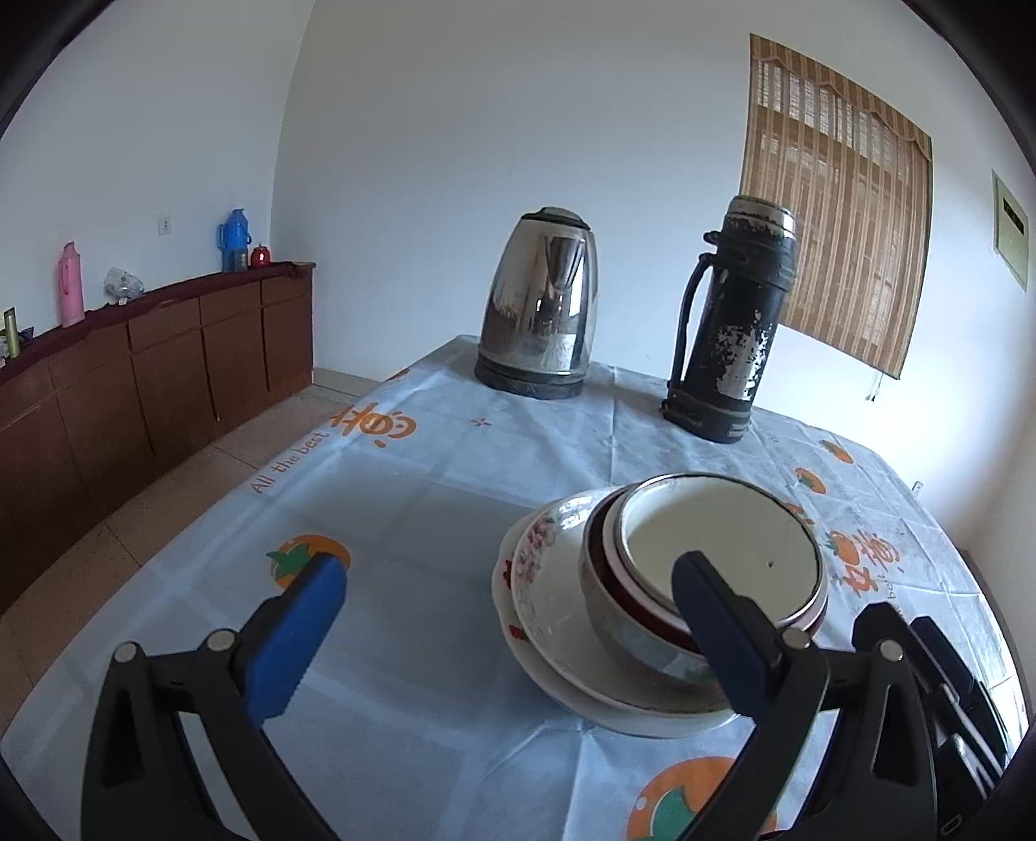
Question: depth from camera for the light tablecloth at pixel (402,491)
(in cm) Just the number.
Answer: 30.8

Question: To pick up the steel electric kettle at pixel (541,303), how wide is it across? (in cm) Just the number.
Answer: 14.5

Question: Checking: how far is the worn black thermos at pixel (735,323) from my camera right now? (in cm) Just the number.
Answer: 41.7

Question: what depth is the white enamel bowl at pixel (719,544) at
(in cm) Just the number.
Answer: 18.6

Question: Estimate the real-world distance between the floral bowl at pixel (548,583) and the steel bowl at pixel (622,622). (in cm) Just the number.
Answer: 8.5

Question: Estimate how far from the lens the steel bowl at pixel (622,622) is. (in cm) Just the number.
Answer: 13.4

